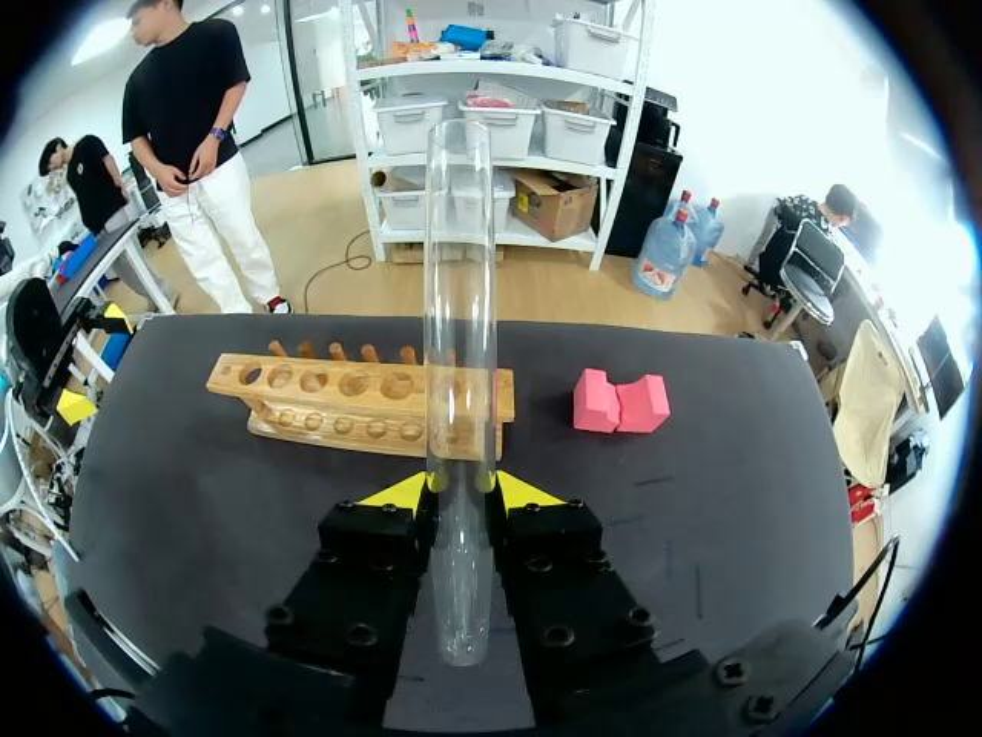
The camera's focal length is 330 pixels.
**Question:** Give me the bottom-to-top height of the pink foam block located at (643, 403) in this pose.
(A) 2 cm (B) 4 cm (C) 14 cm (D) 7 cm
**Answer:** B

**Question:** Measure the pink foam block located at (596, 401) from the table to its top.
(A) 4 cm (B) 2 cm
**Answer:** A

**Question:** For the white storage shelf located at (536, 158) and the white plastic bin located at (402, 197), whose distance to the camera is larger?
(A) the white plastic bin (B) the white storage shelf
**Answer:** A

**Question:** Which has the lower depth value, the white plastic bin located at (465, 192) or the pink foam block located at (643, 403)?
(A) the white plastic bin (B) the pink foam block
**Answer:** A

